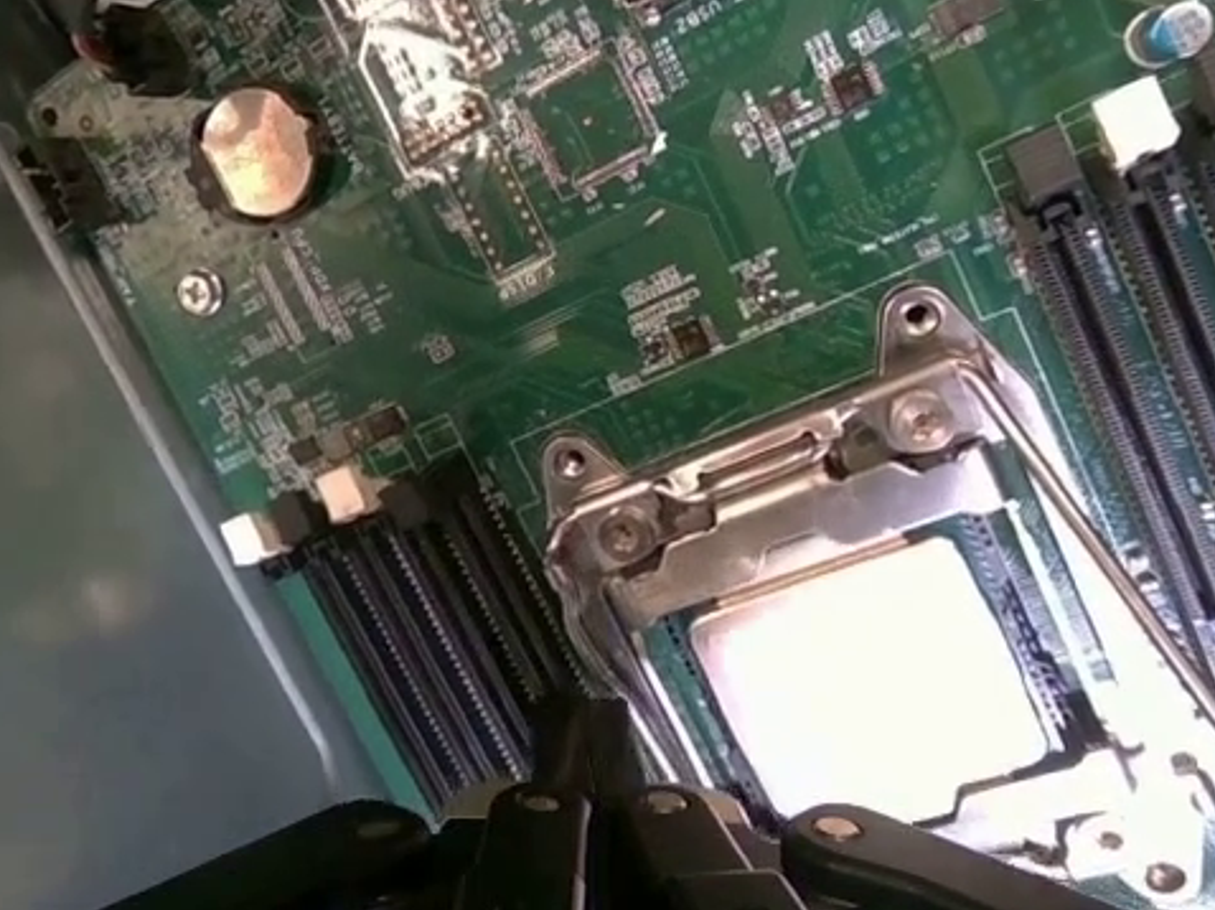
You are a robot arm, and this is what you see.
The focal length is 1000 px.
### Sorting the cpu and the coin battery at (x=255, y=148) by pixel x in descending order, which comes first, the cpu or the coin battery at (x=255, y=148)?
The cpu.

### From the camera's angle, does the cpu head right if it's pushed away from the coin battery at (x=255, y=148)?
Yes.

### With image rows numbered from the top starting at zero, is the row number of the coin battery at (x=255, y=148) larger than that of the cpu?
No.

### Turn the image upside down: which of the coin battery at (x=255, y=148) or the cpu would now appear lower?
The coin battery.

